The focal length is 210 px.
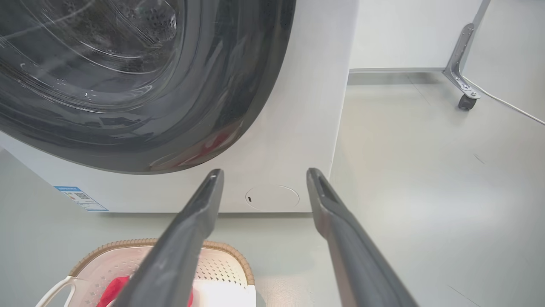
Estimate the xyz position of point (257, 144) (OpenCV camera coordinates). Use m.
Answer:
(-0.025, -0.042, 0.352)

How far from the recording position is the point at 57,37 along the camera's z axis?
288mm

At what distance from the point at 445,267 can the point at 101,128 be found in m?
0.68

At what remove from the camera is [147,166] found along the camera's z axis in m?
0.35

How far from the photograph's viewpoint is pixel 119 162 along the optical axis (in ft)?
1.14

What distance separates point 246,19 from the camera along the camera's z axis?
20.7 cm

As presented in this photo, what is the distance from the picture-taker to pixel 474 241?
0.45 meters

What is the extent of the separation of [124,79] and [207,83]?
146 mm

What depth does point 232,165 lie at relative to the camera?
0.39 metres

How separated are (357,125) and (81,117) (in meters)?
0.75

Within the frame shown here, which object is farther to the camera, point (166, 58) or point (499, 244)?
point (499, 244)

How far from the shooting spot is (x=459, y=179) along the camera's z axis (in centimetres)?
56.5

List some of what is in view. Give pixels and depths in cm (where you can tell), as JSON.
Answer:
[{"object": "basket", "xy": [221, 268], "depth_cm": 38.3}, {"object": "caster", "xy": [466, 102], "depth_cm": 73.6}, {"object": "white cable", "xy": [506, 104]}, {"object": "round cover", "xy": [273, 198], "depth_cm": 46.3}, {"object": "washer", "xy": [290, 128], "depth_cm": 32.8}]

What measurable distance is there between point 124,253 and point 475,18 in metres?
1.22

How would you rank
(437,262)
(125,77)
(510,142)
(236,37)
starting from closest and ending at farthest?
1. (236,37)
2. (125,77)
3. (437,262)
4. (510,142)

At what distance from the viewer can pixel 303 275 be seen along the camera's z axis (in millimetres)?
436

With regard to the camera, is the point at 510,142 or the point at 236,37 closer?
the point at 236,37

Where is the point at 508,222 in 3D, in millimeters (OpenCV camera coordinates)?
(557, 124, 472)
